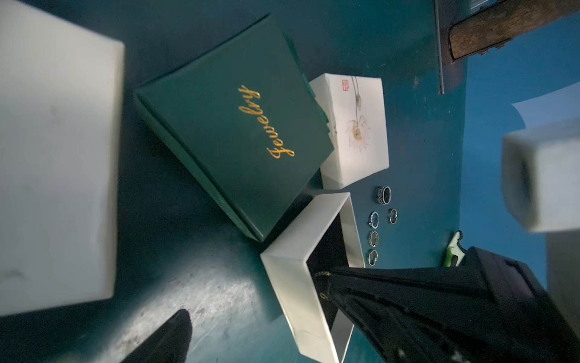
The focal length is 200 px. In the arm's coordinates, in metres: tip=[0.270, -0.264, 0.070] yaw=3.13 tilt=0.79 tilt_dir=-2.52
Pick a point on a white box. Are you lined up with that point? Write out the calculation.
White box: pixel (349, 97)
Spot straight below the gripper: (234, 267)
Gap right in the image: about 0.091 m
Gap up in the image: about 0.122 m
Image right, in the arm's axes = (cos(yaw), sin(yaw)) = (cos(3.13), sin(3.13)) = (-1.000, 0.012)
Image up, in the arm's axes = (-sin(yaw), cos(yaw)) = (-0.012, -1.000)
Move = gap right * image right + gap up * image up = 0.091 * (-1.000, 0.012) + 0.122 * (-0.012, -1.000) = (-0.092, -0.121) m
Target = tip + move = (0.270, -0.264) + (-0.092, -0.121) = (0.178, -0.385) m
Length of the move = sqrt((-0.092)^2 + (-0.121)^2) = 0.152 m
Lined up (within 0.02 m)? 0.152 >= 0.02, so no
